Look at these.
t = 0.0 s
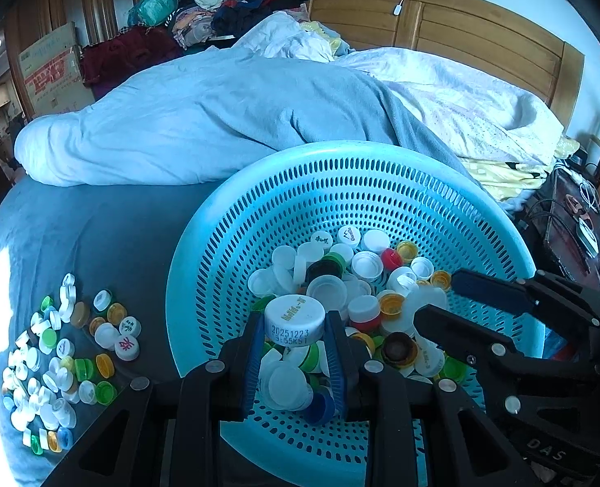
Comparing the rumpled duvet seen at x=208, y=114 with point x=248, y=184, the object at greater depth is the rumpled duvet seen at x=208, y=114.
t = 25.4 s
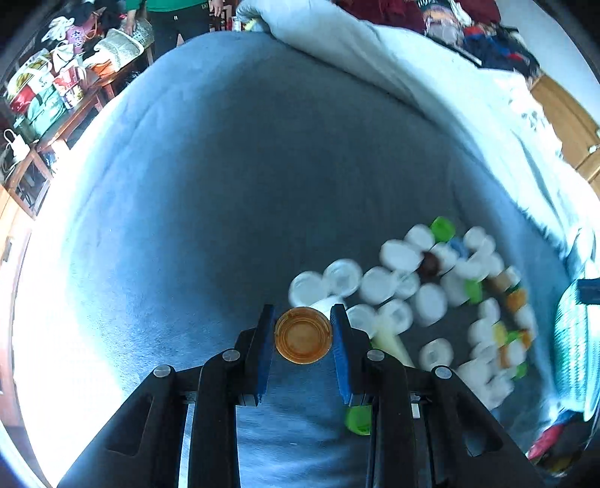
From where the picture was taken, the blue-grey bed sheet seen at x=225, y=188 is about 7.5 inches away.
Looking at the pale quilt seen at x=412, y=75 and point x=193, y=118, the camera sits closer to point x=193, y=118.
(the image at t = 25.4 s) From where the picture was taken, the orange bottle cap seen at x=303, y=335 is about 4.1 inches away.
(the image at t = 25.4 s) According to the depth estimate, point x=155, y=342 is 5.0 inches from the camera.
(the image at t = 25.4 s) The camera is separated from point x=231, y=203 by 7.3 inches.
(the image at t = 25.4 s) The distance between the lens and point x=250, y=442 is 4.3 inches.
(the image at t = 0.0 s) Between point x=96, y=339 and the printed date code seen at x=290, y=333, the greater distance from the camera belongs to point x=96, y=339.
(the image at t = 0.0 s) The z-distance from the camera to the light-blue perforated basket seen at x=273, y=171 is 11.1 inches.
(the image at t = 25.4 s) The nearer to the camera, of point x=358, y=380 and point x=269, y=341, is point x=358, y=380.
